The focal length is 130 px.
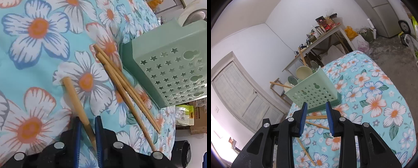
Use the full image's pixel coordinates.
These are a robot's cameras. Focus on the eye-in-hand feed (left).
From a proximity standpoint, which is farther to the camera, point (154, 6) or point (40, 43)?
point (154, 6)

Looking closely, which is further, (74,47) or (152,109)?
(152,109)

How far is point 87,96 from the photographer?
12.0 cm

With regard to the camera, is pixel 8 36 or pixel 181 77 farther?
pixel 181 77

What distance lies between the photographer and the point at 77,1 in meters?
0.122

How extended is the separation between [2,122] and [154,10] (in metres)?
2.223

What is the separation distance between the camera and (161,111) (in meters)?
0.286

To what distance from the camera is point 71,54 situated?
4.50 inches

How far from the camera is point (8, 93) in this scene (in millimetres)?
70

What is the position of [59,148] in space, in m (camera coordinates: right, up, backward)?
(-0.025, -0.038, -0.065)

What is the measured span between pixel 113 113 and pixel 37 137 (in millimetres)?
88

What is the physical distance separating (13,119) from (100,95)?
87 millimetres

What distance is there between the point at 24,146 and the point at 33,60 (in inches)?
2.56

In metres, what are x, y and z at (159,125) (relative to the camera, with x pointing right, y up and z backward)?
(0.130, -0.093, -0.264)

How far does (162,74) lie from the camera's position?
19.2cm

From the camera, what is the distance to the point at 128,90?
0.178 meters

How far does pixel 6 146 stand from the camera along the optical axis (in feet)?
0.199
